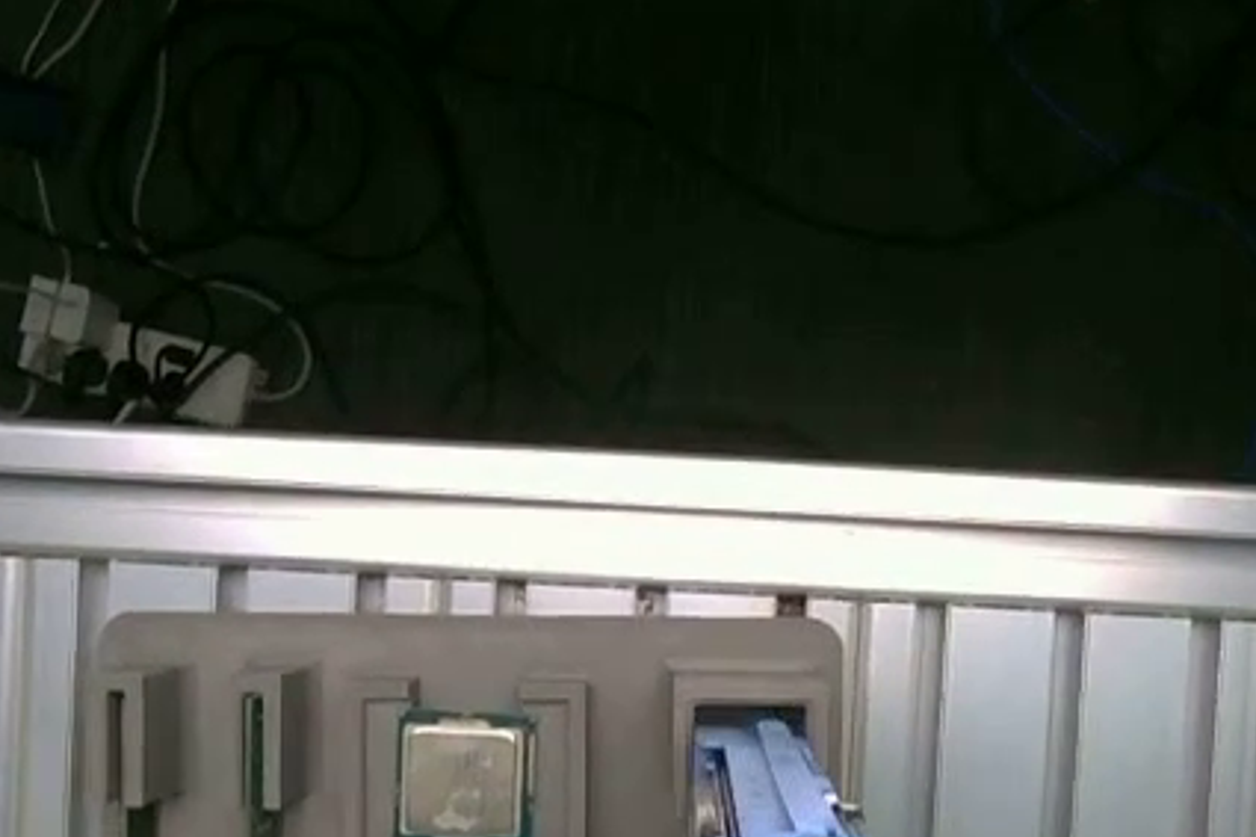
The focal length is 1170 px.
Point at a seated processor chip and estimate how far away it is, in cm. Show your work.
Pixel: (468, 785)
Opposite edges: (396, 781), (529, 785)
Apparent span = √((529 − 396)² + (785 − 781)²) = 133 px
Real span ≈ 3.5 cm
Distance from the camera = focal length × real span ÷ apparent span = 1170 × 3.5 ÷ 133 = 30.8 cm
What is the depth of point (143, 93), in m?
1.141
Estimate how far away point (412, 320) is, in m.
1.144
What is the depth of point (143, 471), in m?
0.325
